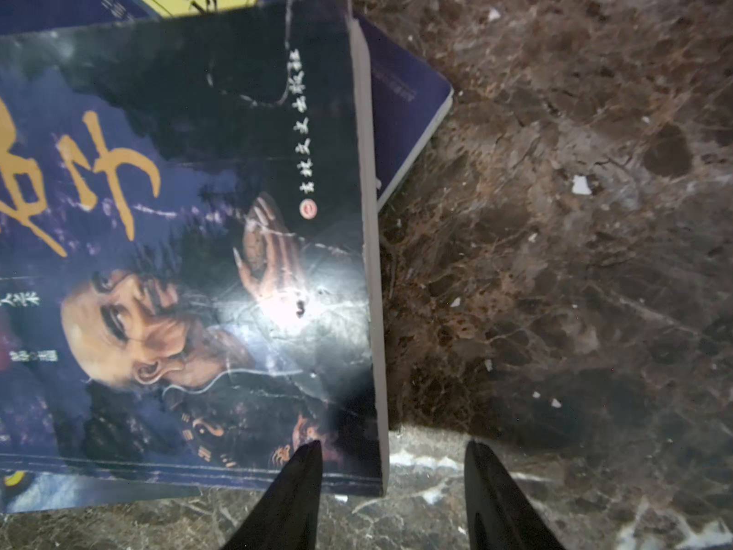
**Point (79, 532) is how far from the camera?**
17.4 cm

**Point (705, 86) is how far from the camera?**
10.0 cm

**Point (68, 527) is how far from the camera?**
17.5 cm

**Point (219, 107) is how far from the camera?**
9.6 cm

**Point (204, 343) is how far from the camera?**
11.0 cm

